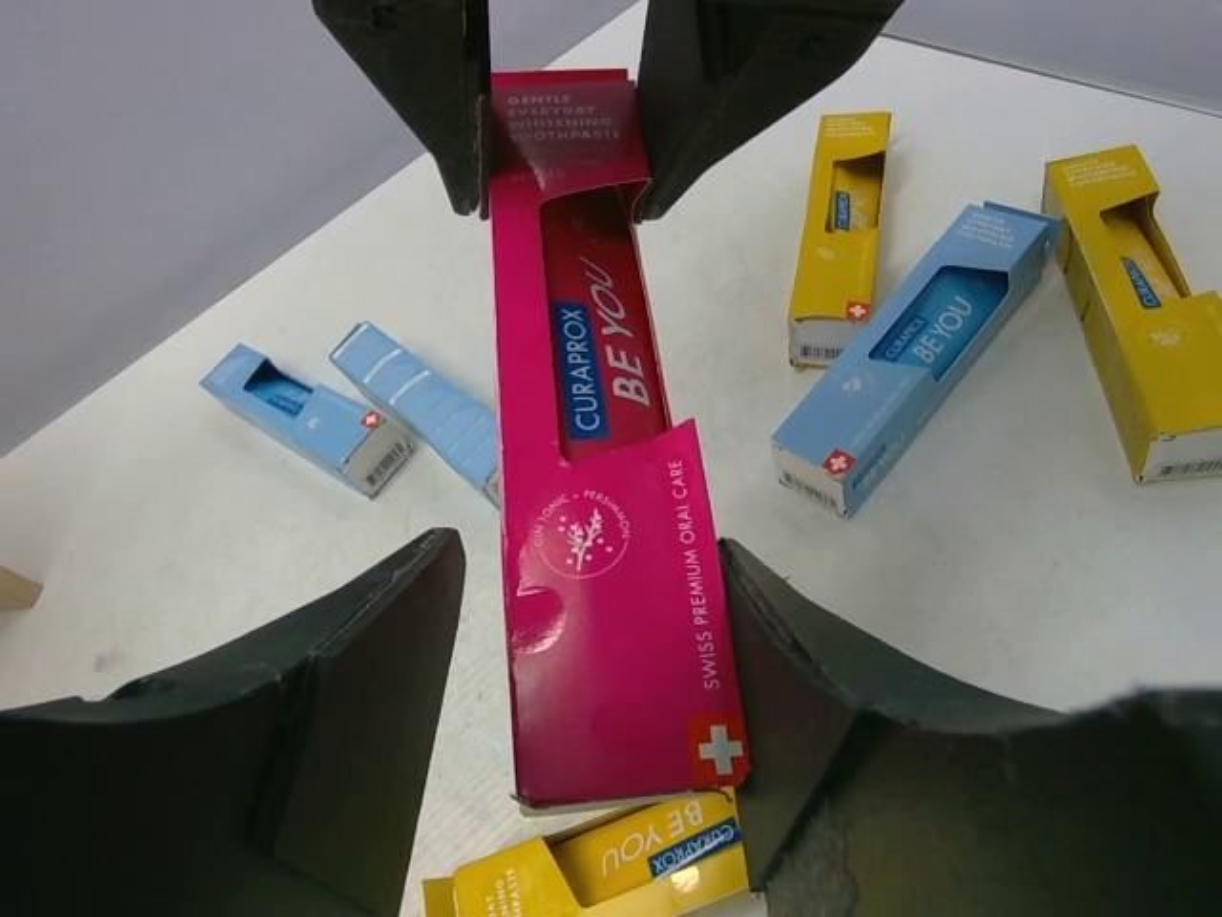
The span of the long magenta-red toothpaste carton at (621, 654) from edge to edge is 0.034 m.
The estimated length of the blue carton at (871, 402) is 0.163 m.
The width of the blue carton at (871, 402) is 0.046 m.
